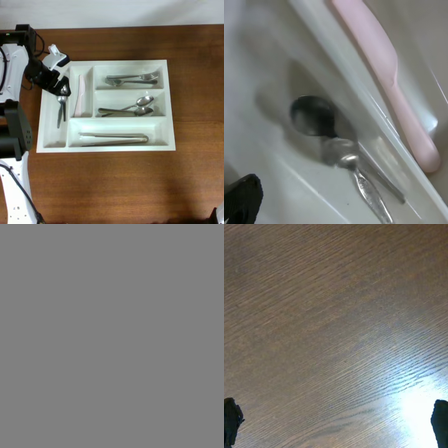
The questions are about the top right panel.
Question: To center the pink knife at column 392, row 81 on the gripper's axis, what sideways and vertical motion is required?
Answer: Right by 0.027 metres, up by 0.024 metres

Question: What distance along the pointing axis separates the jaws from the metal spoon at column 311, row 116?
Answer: Approx. 0.056 metres

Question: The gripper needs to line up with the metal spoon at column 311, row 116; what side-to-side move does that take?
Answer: Left by 0.032 metres

